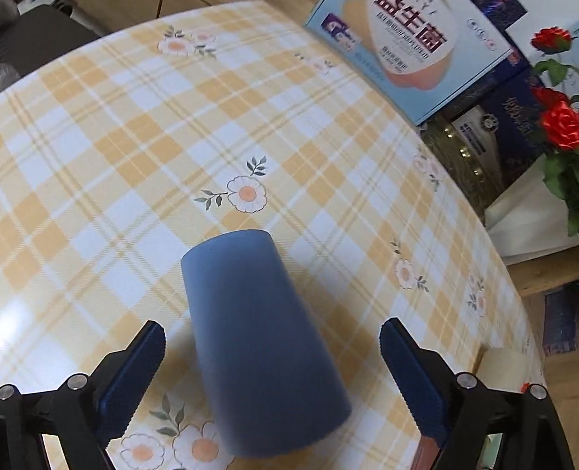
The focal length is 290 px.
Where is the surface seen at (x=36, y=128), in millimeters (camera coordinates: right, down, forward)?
(-187, -82, 143)

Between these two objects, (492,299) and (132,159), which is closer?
(132,159)

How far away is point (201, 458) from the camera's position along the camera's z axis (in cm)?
13.3

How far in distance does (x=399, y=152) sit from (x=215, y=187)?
24.8 centimetres

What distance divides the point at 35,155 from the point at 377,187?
308mm

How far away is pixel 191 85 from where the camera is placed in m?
0.222

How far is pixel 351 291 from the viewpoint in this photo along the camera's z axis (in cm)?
22.8

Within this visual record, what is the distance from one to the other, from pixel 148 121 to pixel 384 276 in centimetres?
23.9

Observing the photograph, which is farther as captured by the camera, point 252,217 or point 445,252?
point 445,252

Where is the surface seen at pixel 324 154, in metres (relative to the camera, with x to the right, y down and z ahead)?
(0.033, -0.076, 0.267)

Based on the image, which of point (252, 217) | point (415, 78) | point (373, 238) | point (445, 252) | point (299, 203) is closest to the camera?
point (252, 217)

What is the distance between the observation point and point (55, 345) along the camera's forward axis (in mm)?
116

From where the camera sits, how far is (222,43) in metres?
0.261

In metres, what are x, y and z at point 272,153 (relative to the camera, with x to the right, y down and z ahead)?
(-0.014, -0.069, 0.237)

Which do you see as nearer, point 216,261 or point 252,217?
point 216,261

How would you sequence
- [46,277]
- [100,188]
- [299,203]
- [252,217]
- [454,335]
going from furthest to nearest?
[454,335]
[299,203]
[252,217]
[100,188]
[46,277]

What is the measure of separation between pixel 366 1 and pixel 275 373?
50.7 cm

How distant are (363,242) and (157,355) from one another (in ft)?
0.648

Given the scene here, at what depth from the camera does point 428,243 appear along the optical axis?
30.5 centimetres

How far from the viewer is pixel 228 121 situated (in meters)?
0.226

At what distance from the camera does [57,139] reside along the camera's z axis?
151mm

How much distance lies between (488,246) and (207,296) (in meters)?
0.459

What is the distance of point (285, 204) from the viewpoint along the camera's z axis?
0.737ft
